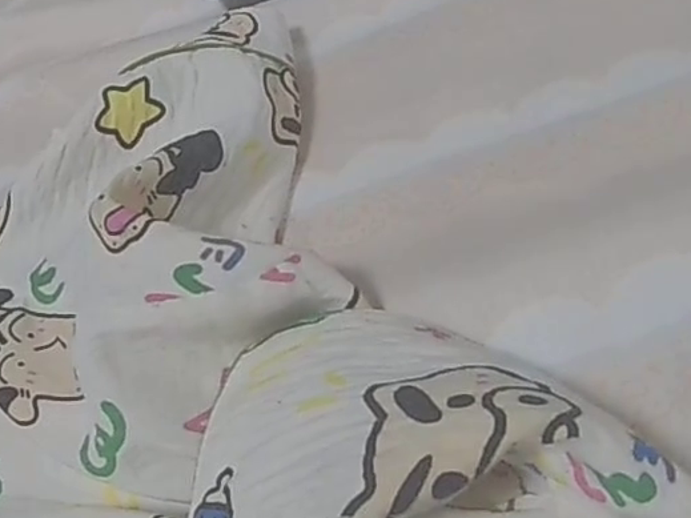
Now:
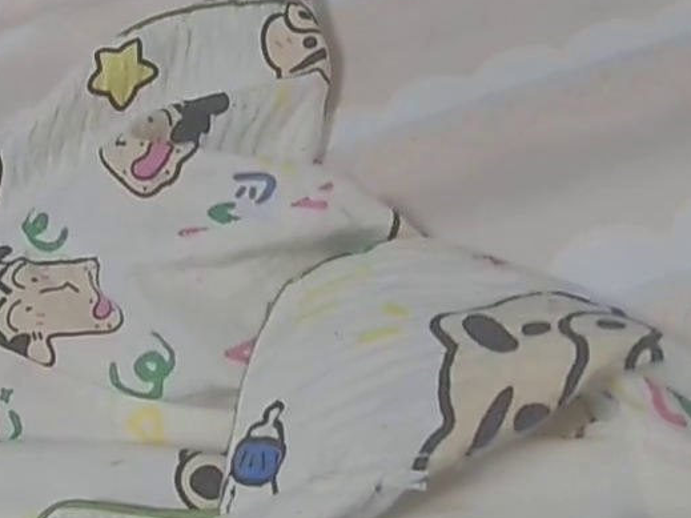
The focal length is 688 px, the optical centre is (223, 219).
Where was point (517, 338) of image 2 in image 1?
[441, 410]
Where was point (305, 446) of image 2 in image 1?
[247, 510]
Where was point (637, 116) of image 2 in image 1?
[582, 181]
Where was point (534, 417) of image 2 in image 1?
[452, 486]
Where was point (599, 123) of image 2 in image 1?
[545, 188]
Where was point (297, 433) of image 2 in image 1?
[242, 498]
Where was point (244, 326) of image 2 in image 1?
[201, 397]
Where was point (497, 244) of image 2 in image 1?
[441, 315]
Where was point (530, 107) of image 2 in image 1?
[478, 172]
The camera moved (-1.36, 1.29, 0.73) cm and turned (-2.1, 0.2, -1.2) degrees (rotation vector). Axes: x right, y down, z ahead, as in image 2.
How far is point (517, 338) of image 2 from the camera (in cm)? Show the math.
In image 1: (441, 410)
Lens distortion: too large to triangulate
Depth by eye ≈ 11.3 cm
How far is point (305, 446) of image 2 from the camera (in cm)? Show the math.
In image 1: (247, 510)
Lens distortion: too large to triangulate
Depth by eye ≈ 12.3 cm
